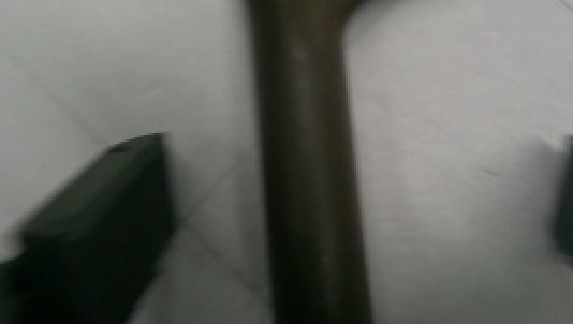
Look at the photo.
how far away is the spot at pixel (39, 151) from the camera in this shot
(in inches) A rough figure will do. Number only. 4
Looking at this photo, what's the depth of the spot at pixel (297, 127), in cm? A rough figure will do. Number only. 9
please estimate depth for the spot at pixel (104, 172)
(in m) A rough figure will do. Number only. 0.07
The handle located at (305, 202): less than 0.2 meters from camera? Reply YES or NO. YES
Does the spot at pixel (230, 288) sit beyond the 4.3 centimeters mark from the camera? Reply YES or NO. YES
